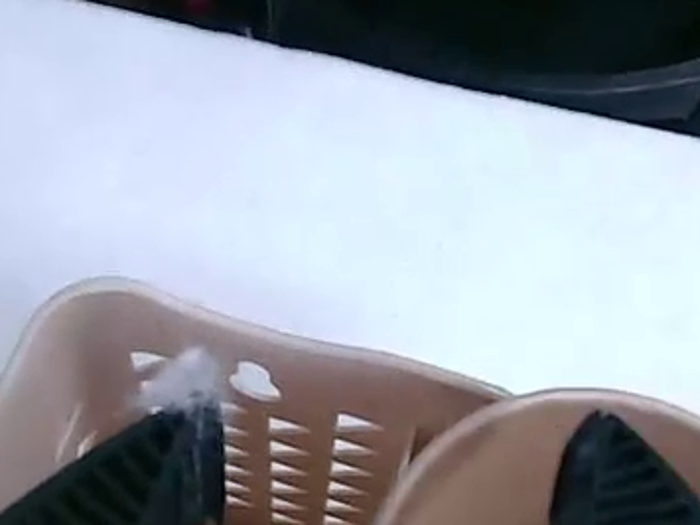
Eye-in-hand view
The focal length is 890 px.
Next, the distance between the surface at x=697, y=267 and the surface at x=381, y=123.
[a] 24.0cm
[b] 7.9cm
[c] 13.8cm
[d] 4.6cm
c

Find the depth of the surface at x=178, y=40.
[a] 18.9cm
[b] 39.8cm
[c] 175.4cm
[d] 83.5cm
b

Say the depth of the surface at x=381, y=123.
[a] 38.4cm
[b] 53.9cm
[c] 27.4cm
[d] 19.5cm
a

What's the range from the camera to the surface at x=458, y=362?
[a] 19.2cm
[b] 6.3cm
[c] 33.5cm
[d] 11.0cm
c

